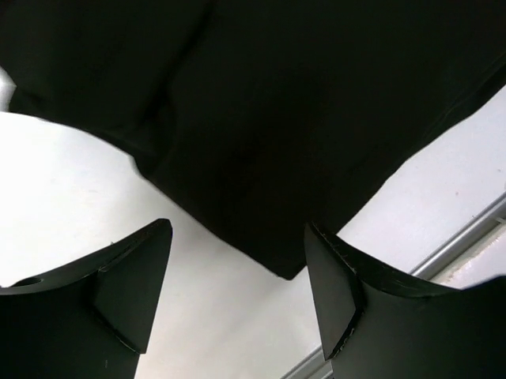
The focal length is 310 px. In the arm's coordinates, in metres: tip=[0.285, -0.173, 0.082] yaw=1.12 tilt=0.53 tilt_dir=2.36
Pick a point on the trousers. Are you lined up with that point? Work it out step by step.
Trousers: at (262, 118)
Going straight down, the gripper lands at: (221, 181)
Error right in the picture: about 0.026 m
Error up in the picture: about 0.042 m
Picture right, in the arm's axes = (cos(yaw), sin(yaw)) = (cos(1.12), sin(1.12)) = (0.436, 0.900)
Picture up, in the arm's axes = (-sin(yaw), cos(yaw)) = (-0.900, 0.436)
Move = error right * picture right + error up * picture up = 0.026 * (0.436, 0.900) + 0.042 * (-0.900, 0.436) = (-0.026, 0.042) m
Goal = tip + move = (0.285, -0.173) + (-0.026, 0.042) = (0.259, -0.131) m
Length of the move = sqrt((-0.026)^2 + 0.042^2) = 0.049 m
Lined up (within 0.02 m)? 0.049 >= 0.02, so no
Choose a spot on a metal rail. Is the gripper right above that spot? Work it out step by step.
Metal rail: at (473, 233)
Going straight down, the gripper lands at: (221, 181)
Error right in the picture: about 0.225 m
Error up in the picture: about -0.066 m
Picture right, in the arm's axes = (cos(yaw), sin(yaw)) = (cos(1.12), sin(1.12)) = (0.436, 0.900)
Picture up, in the arm's axes = (-sin(yaw), cos(yaw)) = (-0.900, 0.436)
Move = error right * picture right + error up * picture up = 0.225 * (0.436, 0.900) + (-0.066) * (-0.900, 0.436) = (0.158, 0.174) m
Goal = tip + move = (0.285, -0.173) + (0.158, 0.174) = (0.443, 0.001) m
Length of the move = sqrt(0.158^2 + 0.174^2) = 0.235 m
Lined up (within 0.02 m)? 0.235 >= 0.02, so no
